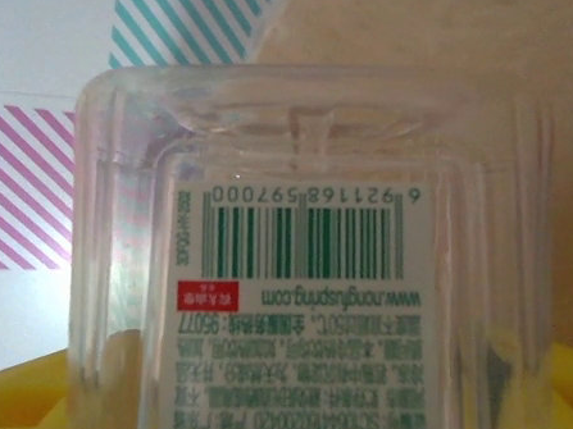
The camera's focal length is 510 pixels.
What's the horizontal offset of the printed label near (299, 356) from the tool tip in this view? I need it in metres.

Left 0.001 m.

